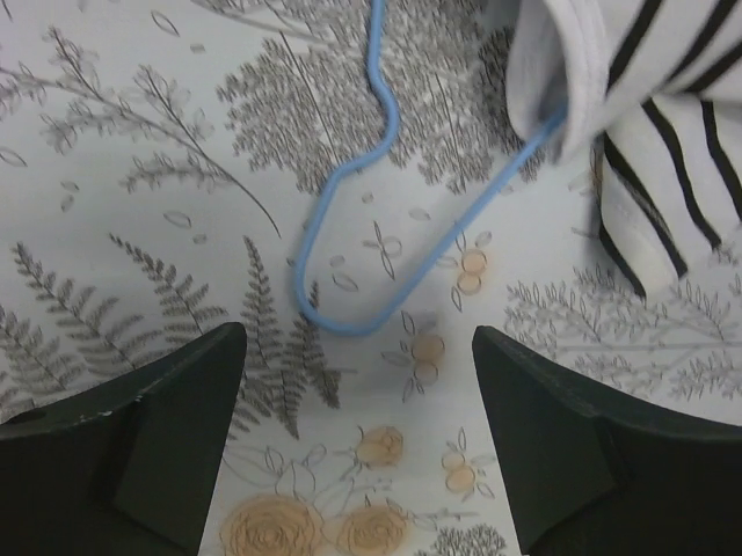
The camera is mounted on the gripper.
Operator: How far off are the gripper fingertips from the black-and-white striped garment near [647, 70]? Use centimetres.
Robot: Approx. 11.4 centimetres.
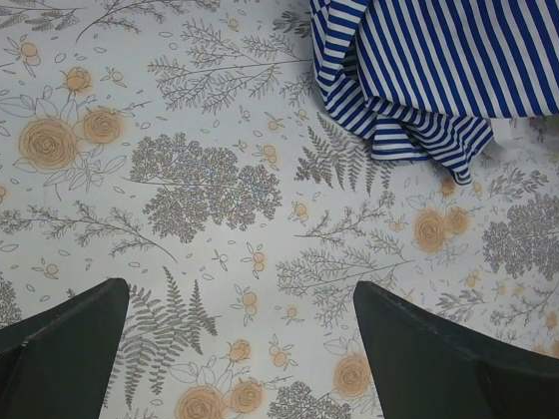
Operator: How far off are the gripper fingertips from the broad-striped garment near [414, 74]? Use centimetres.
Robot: Approx. 29.1 centimetres.
